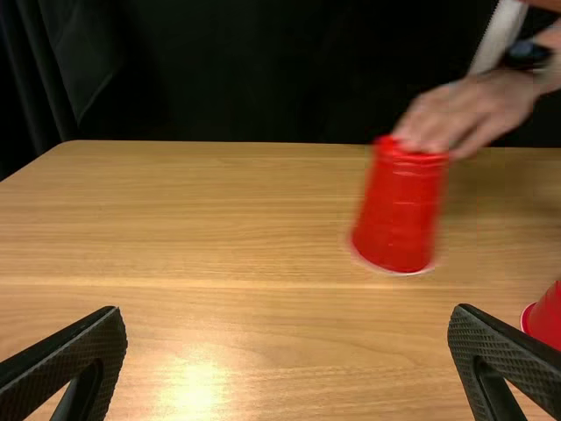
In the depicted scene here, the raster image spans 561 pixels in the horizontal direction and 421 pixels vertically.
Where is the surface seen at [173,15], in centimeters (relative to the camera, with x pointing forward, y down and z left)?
(55.8, -31.8, 18.1)

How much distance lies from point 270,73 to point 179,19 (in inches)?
6.74

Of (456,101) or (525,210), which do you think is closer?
(456,101)

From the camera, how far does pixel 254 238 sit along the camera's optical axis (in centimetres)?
37.5

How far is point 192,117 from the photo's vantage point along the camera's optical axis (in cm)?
64.0

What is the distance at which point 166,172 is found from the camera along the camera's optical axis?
0.507 m

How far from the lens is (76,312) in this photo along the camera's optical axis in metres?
0.284

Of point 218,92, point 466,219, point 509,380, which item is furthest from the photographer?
point 218,92

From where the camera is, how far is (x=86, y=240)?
36.6 cm

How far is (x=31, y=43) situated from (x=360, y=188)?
0.617m

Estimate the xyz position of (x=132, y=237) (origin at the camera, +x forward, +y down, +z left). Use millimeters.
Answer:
(374, 31, 165)

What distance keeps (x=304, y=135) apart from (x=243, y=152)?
0.443 feet

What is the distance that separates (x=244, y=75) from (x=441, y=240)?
16.69 inches

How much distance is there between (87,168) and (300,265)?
0.377 metres

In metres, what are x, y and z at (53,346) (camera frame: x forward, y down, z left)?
(0.065, 0.026, 0.044)

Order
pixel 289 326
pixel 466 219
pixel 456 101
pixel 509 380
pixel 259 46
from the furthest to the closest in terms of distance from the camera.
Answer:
1. pixel 259 46
2. pixel 466 219
3. pixel 456 101
4. pixel 289 326
5. pixel 509 380

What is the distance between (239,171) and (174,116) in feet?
0.728

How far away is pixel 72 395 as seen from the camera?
6.4cm

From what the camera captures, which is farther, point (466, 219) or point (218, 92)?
point (218, 92)

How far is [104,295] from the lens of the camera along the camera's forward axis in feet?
0.986

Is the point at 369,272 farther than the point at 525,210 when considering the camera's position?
No

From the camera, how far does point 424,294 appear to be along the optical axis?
308 millimetres

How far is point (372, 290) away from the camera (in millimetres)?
311
